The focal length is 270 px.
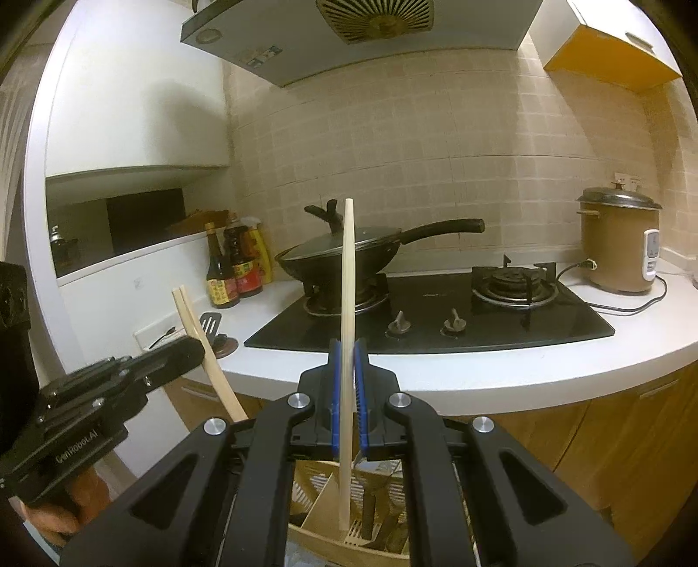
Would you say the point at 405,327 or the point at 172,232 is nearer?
the point at 405,327

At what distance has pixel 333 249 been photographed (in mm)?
496

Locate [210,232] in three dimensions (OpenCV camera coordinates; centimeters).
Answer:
(-41.7, -15.8, 73.4)

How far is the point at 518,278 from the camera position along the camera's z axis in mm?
495

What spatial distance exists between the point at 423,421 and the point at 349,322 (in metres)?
0.067

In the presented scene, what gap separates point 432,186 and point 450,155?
4.67 inches

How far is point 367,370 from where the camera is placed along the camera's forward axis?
94mm

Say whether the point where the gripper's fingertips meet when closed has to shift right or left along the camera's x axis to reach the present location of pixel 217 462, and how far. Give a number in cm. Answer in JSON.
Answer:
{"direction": "left", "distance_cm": 3.4}

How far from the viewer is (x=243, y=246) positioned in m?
0.859

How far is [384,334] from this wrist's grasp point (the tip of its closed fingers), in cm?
35.0

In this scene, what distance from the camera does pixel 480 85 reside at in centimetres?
60.0

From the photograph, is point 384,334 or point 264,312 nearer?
point 384,334

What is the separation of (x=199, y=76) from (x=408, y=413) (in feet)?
3.910

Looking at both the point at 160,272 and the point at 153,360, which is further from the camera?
the point at 160,272

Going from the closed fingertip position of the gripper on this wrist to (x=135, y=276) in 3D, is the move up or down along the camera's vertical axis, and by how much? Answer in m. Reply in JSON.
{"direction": "up", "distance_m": 0.056}

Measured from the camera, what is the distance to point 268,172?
91.2 cm

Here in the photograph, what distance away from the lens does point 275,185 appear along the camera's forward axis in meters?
0.923

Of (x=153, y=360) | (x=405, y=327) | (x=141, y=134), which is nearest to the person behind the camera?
(x=153, y=360)

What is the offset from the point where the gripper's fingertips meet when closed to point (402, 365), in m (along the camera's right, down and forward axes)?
(0.080, 0.084, 0.248)

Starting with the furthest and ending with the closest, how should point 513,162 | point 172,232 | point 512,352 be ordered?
point 172,232 > point 513,162 > point 512,352

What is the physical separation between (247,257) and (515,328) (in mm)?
797

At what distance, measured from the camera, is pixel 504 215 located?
72.2 cm

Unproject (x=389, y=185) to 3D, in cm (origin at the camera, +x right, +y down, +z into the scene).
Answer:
(13.4, -31.5, 80.9)

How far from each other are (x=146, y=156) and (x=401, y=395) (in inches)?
34.51

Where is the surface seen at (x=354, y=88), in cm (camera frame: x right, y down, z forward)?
(2.3, -65.4, 72.6)

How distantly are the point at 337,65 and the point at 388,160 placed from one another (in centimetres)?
40.4

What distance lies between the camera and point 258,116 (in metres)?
0.847
